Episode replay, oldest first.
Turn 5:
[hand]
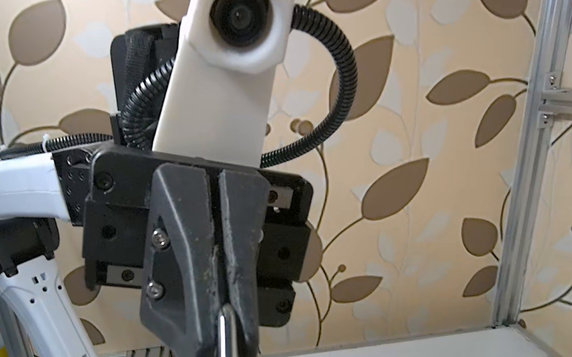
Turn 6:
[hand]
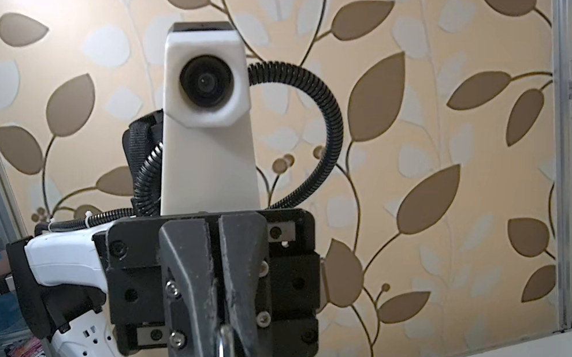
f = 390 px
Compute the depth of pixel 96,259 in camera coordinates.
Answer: Roughly 34 centimetres.
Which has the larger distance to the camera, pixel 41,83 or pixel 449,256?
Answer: Pixel 449,256.
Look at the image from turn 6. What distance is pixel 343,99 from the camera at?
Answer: Roughly 74 centimetres.
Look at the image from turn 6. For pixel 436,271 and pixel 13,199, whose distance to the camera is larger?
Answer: Pixel 436,271.
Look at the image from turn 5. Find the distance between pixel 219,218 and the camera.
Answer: Roughly 14 centimetres.
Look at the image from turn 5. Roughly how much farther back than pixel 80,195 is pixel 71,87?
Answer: Roughly 35 centimetres.
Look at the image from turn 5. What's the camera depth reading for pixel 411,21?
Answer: Roughly 73 centimetres.
